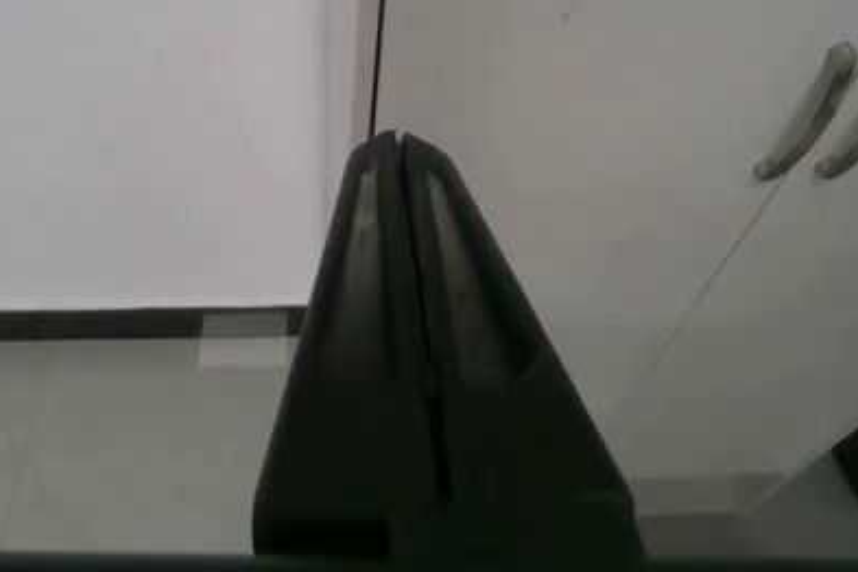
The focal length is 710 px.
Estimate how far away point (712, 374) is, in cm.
55.2
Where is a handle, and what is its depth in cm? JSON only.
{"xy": [839, 62], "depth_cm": 31.7}
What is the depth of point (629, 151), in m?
0.357
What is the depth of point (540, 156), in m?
0.353
